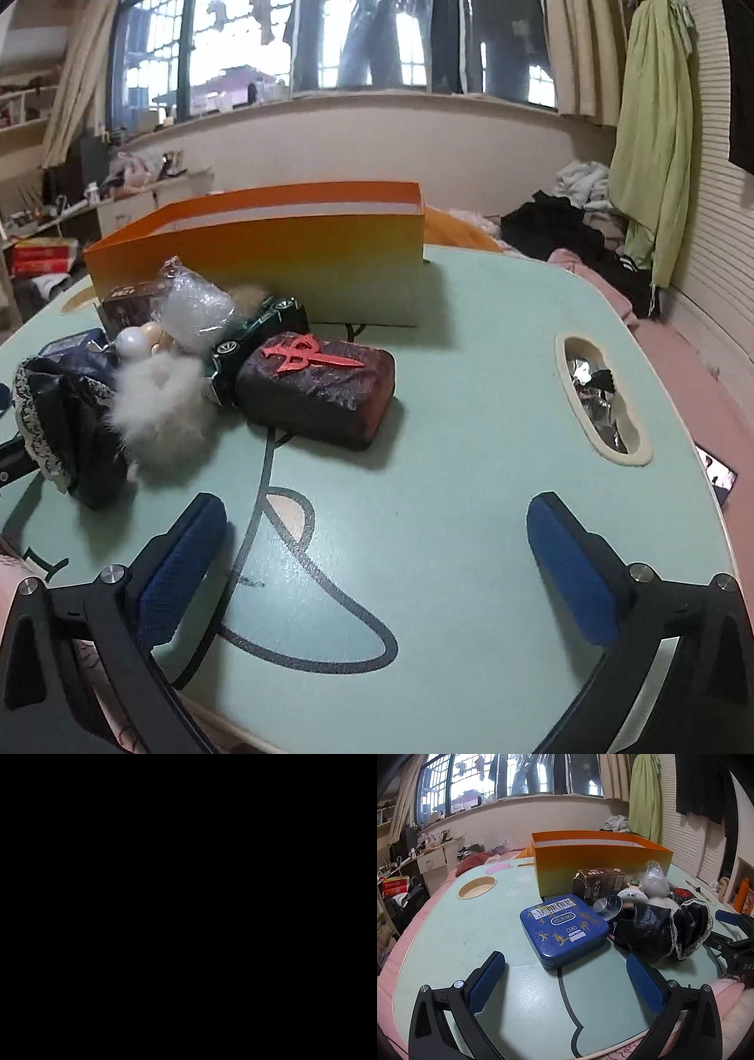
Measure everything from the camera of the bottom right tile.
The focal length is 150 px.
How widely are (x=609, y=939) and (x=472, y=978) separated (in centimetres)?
11.7

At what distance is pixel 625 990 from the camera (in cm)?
8.9

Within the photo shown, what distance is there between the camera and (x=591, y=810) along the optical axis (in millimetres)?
1205

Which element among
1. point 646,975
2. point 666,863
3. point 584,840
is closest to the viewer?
point 646,975

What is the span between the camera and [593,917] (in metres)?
0.122

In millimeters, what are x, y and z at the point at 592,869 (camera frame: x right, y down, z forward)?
(32, -48, 159)

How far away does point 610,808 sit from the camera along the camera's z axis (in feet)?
3.943

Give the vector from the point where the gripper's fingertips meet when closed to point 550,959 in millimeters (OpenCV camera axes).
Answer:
(-10, -2, -33)

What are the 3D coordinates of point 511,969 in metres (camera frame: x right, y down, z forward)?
(-0.043, 0.046, 0.105)

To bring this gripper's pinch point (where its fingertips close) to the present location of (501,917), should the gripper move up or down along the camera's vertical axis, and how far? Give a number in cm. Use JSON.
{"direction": "up", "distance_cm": 2.9}

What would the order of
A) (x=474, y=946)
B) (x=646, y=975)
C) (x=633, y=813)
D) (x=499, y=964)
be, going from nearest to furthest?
(x=646, y=975)
(x=499, y=964)
(x=474, y=946)
(x=633, y=813)

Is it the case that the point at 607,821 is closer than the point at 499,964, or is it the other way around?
the point at 499,964

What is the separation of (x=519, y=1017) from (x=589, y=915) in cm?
9.8

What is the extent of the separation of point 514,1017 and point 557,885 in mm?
150

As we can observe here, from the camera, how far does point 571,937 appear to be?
0.109 metres

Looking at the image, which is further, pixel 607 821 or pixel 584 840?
pixel 607 821

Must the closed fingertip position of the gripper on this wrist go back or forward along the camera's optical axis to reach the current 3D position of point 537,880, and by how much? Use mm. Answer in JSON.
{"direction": "forward", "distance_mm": 38}

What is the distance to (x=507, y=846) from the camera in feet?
4.116

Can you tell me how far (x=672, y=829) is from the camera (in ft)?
2.547

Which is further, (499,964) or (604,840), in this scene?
(604,840)

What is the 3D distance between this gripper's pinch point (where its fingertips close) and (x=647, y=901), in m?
0.099

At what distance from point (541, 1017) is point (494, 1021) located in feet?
0.108

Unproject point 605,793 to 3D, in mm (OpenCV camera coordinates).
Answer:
(413, -1176, 1039)

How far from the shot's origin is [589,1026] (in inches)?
2.75

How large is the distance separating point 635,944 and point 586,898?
77 millimetres

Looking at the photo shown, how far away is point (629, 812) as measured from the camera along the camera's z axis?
0.990 metres

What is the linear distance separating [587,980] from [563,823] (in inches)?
58.69
